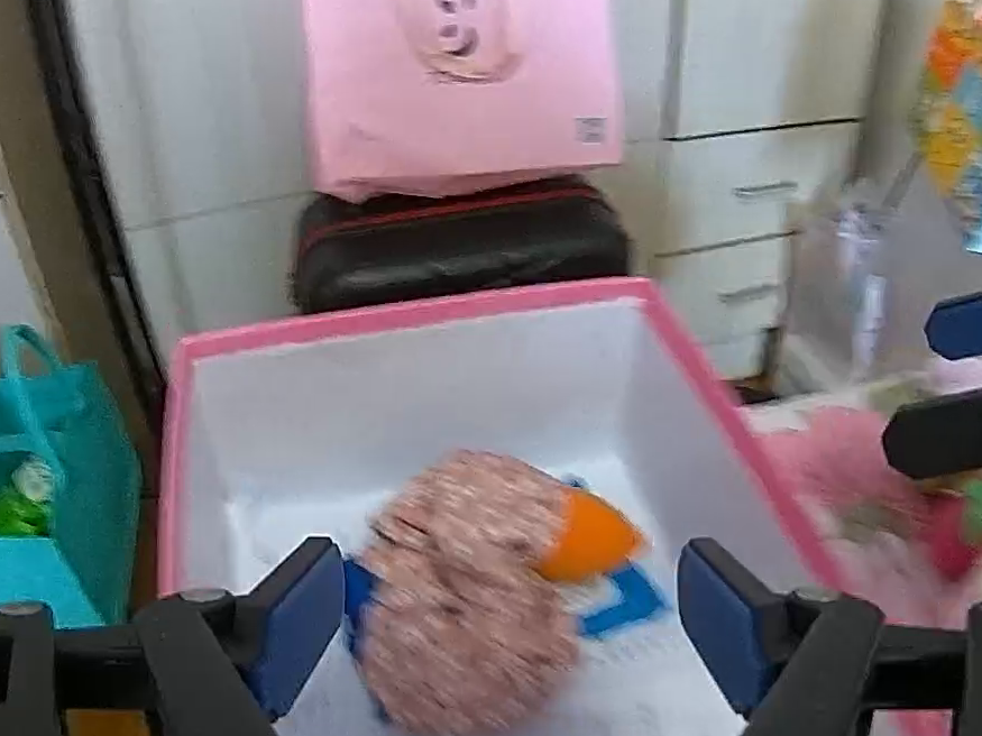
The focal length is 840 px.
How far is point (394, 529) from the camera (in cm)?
31.4
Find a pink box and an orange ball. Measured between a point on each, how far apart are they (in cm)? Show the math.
Pink box: pixel (404, 324), depth ~ 34.5 cm
Orange ball: pixel (589, 537), depth ~ 32.2 cm
Gap in the image plane ~ 11.2 cm
Depth gap = 34.5 - 32.2 = 2.3 cm
Distance = sqrt(gap in the image plane**2 + depth gap**2) = sqrt(11.2**2 + 2.3**2) = 11.4 cm
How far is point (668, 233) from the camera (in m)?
1.181
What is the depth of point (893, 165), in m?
1.126
